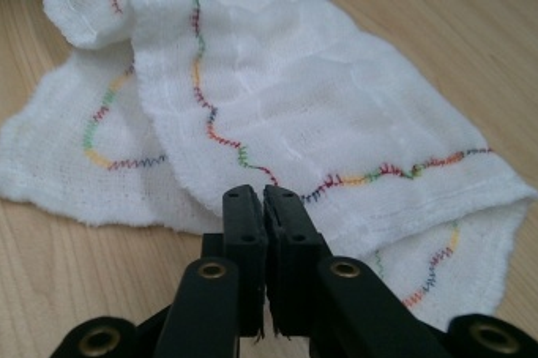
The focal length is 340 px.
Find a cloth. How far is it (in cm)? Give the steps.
Position in the image: (284, 101)
Endpoints: (61, 68), (525, 207)
Apparent size = sqrt((525 - 61)^2 + (207 - 68)^2) = 484 px
Real size: about 23.3 cm
Depth = focal length * real size / apparent size = 340 * 23.3 / 484 = 16.4 cm
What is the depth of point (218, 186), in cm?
12.7
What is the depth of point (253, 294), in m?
0.07
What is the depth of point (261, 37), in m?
0.18
